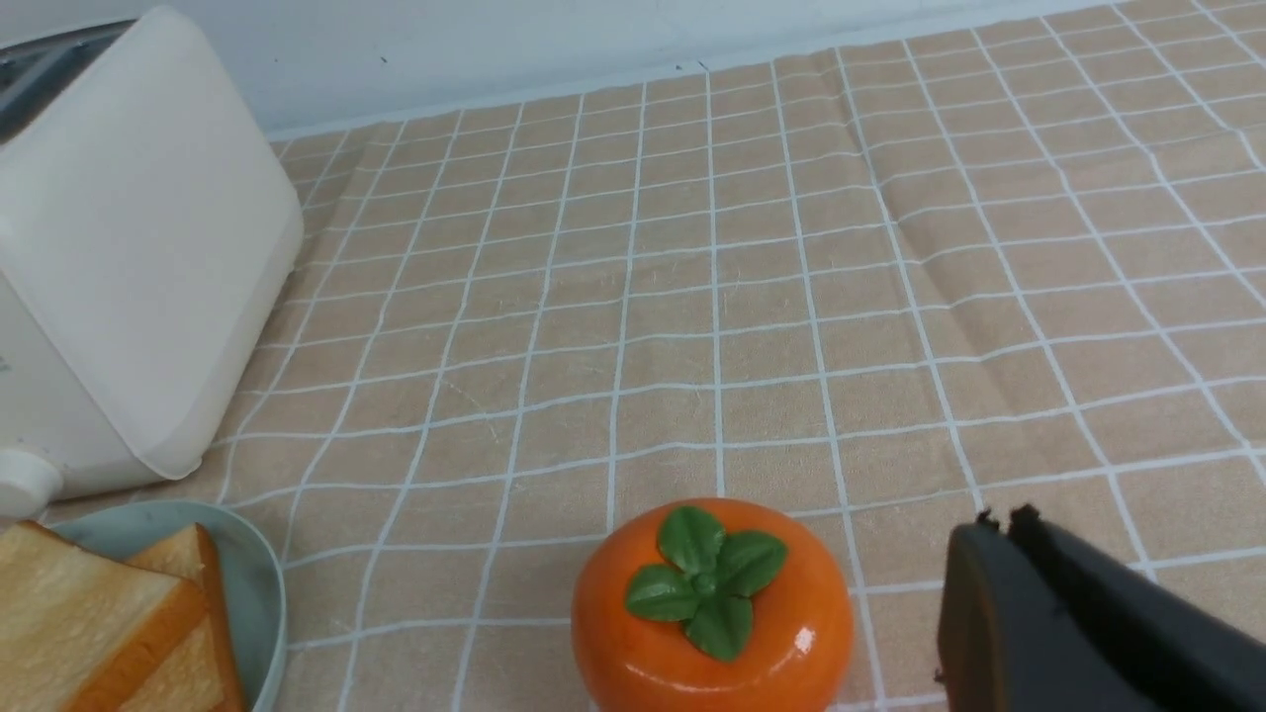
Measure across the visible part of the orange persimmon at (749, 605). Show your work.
True size ≈ 8.8 cm
Edges: (573, 605), (850, 605)
Apparent size = 850 - 573 = 277 px
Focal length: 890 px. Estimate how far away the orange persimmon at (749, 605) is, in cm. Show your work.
Depth = focal length · true size / apparent size = 890 · 8.8 / 277 = 28.3 cm
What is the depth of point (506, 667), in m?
0.336
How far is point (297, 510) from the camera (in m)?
0.421
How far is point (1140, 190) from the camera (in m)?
0.476
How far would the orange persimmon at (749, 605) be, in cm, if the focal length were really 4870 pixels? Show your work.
Depth = focal length · true size / apparent size = 4870 · 8.8 / 277 = 154.7 cm
